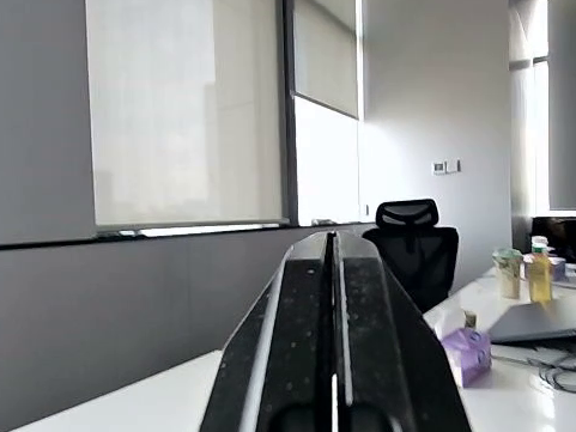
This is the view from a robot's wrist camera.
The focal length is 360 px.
Prompt: Looking at this photo, is the spot at (339, 281) farther from the camera than the spot at (133, 128)?
A. No
B. Yes
Response: A.

Prompt: Looking at this photo, is the spot at (334, 241) farther from the camera than the spot at (395, 290)?
A. No
B. Yes
Response: B.

Prompt: Work out how far the spot at (363, 327) is from the camera's viewpoint.
A. 11.4 cm
B. 5.9 cm
Response: B.

Prompt: does the camera sit more than 3 cm from the spot at (252, 328)
A. No
B. Yes
Response: B.

